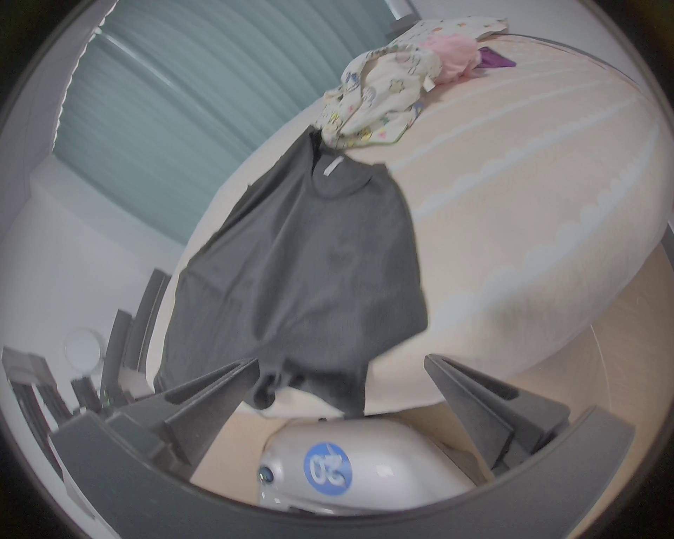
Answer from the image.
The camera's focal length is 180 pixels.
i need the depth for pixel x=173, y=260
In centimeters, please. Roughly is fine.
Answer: That's 185 cm.
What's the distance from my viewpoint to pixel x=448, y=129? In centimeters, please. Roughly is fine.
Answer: Around 15 cm.
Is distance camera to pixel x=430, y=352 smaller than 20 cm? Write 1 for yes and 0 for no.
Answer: 1
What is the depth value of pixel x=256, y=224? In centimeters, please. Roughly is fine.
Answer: About 29 cm.
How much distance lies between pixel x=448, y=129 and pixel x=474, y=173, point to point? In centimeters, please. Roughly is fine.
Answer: Close to 9 cm.
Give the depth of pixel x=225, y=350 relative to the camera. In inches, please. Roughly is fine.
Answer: Pixel x=225, y=350 sits about 7 in away.
